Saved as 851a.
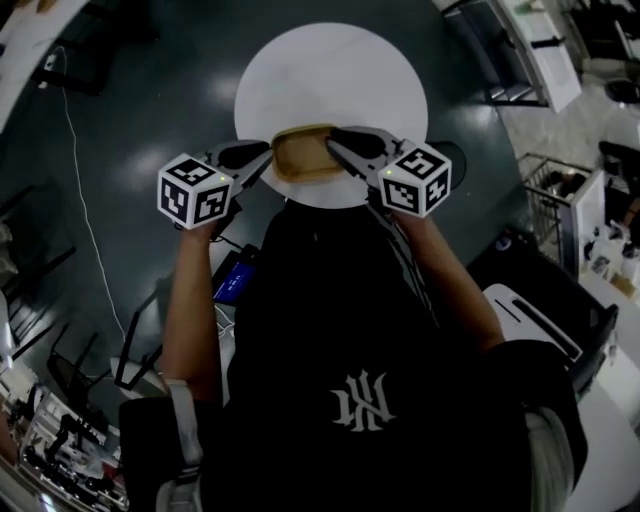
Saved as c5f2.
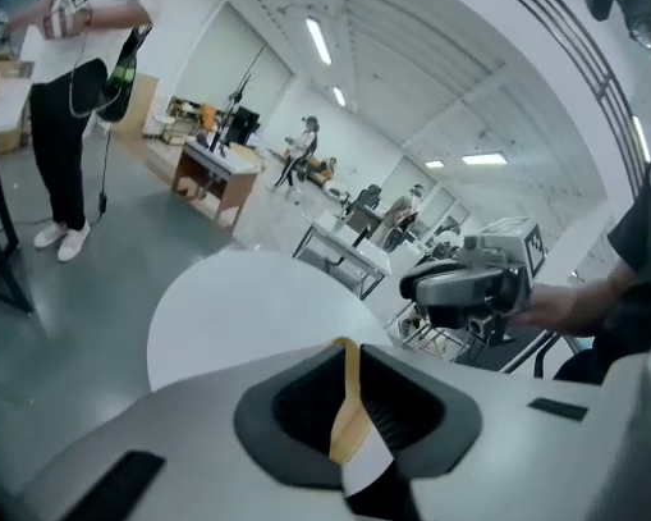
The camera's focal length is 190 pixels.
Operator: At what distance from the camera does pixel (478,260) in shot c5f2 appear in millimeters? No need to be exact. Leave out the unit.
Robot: 192
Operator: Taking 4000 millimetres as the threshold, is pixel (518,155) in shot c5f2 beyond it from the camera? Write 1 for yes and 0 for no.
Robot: 0
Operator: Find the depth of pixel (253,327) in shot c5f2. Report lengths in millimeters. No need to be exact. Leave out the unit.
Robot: 301
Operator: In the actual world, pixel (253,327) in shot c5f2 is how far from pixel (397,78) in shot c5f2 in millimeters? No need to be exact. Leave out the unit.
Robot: 3872
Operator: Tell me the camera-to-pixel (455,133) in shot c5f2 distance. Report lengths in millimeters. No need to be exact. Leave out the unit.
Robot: 2640
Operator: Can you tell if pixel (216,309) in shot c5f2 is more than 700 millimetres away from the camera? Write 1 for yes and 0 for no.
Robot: 0
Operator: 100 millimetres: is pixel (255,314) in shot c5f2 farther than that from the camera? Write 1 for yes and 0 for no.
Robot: 1
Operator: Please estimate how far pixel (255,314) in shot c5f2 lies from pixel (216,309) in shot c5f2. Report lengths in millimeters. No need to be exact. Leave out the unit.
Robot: 64
